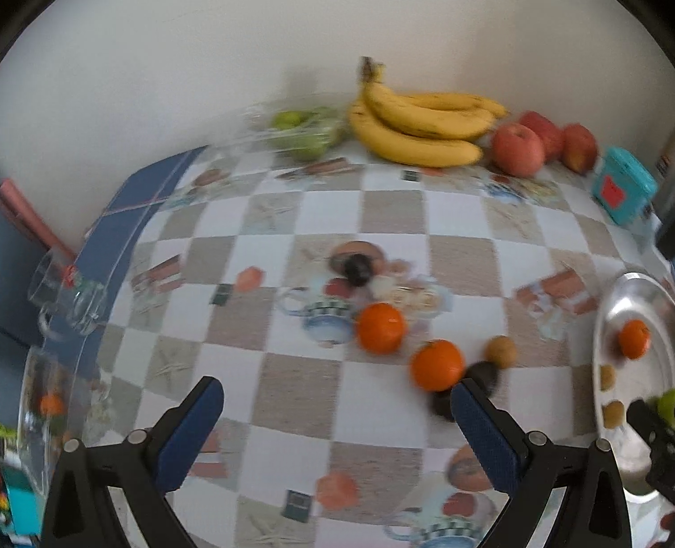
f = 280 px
**how far the spot at pixel (x=428, y=231) from the spot at pixel (x=148, y=306)
A: 89.5 cm B: 63.5 cm C: 32.0 cm D: 45.1 cm**
C

**The spot at pixel (x=148, y=306) closer than the spot at pixel (x=420, y=296)?
A: Yes B: No**
B

**whats closer to the camera the spot at pixel (x=257, y=309) or the spot at pixel (x=211, y=398)
A: the spot at pixel (x=257, y=309) B: the spot at pixel (x=211, y=398)**
B

